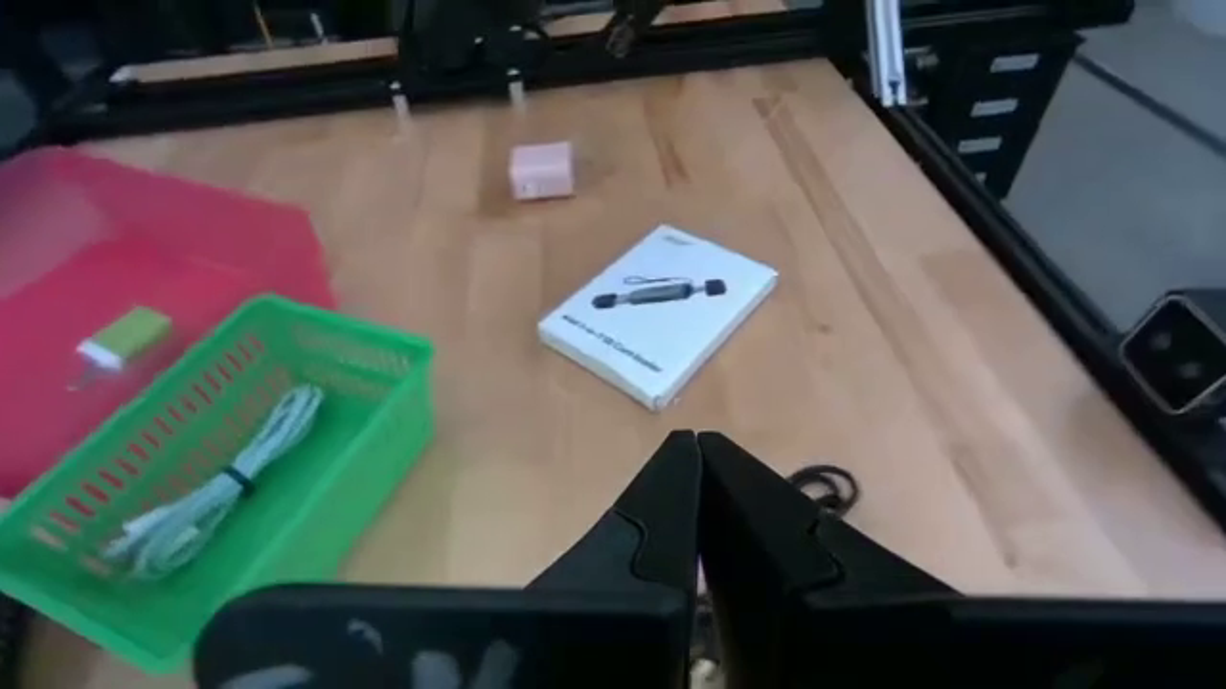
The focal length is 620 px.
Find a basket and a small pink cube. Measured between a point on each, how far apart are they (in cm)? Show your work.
Basket: pixel (282, 345), depth ≈ 32.0 cm
Small pink cube: pixel (543, 163), depth ≈ 44.2 cm
Gap across the image ≈ 17.8 cm
Depth gap = 44.2 - 32.0 = 12.2 cm
Total distance = √(gap across the image² + depth gap²) = √(17.8² + 12.2²) = 21.6 cm
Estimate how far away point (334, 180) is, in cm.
49.4
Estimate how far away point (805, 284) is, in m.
0.379
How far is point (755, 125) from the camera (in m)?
0.516
